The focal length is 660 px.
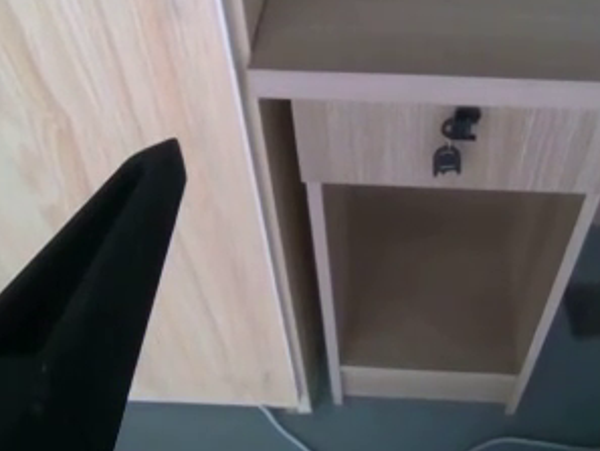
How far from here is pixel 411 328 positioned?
3.311ft

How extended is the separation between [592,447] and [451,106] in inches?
28.48

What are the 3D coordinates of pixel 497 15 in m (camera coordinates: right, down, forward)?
(0.167, -0.176, 0.537)

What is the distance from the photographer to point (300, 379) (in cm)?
94.3

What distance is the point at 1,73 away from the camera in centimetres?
53.6

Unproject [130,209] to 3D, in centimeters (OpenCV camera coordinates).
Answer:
(-2.7, -0.3, 11.2)

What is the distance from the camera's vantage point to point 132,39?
1.632 feet

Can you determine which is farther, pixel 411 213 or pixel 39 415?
pixel 411 213

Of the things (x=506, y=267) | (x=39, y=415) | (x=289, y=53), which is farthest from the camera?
(x=506, y=267)

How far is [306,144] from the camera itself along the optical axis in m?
0.587

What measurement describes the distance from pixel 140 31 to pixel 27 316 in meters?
0.431

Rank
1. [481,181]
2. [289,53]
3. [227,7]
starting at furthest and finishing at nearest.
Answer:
[481,181]
[289,53]
[227,7]

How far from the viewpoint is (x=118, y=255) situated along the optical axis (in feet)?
0.347

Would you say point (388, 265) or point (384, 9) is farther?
point (388, 265)

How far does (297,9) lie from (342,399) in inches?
26.76

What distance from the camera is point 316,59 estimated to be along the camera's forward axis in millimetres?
513

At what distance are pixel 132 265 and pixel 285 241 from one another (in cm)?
59.4

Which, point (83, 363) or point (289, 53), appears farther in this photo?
point (289, 53)

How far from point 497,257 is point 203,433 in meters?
0.539

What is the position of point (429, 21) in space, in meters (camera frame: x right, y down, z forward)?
(0.108, -0.168, 0.536)

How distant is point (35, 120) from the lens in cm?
57.3

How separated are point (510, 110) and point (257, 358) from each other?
19.80 inches

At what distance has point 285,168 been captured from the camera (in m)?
0.656
